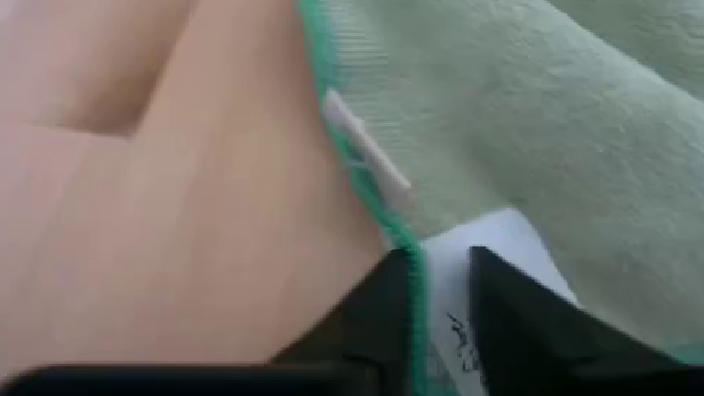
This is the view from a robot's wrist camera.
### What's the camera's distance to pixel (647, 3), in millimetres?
118

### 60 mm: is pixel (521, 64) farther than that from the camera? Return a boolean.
True

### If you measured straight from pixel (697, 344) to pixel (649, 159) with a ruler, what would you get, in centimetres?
4.1

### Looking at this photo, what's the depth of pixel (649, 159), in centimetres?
10.2

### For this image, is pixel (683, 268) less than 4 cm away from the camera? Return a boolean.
False

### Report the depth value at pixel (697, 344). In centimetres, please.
9.3

